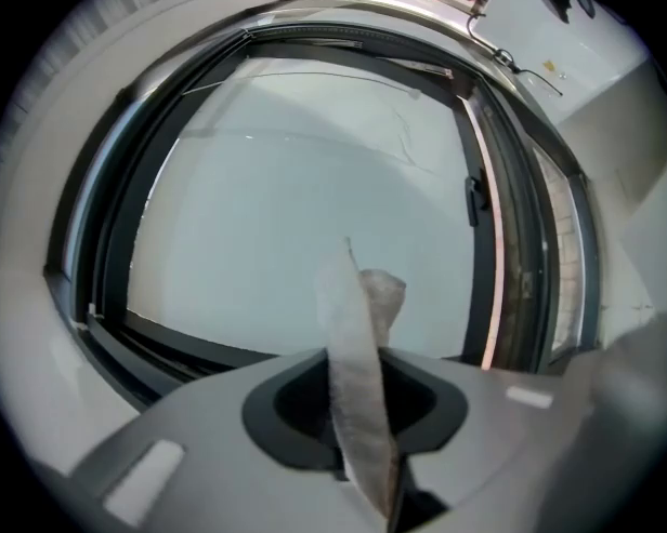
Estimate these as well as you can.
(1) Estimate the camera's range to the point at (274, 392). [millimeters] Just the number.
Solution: 55
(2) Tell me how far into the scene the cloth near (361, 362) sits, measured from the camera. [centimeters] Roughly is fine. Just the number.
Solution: 9
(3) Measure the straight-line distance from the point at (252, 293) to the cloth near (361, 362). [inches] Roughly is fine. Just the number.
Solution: 7
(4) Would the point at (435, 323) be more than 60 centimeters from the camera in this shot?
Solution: no
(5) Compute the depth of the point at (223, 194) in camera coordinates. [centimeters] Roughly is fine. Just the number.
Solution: 23
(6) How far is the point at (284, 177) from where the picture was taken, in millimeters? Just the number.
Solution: 245
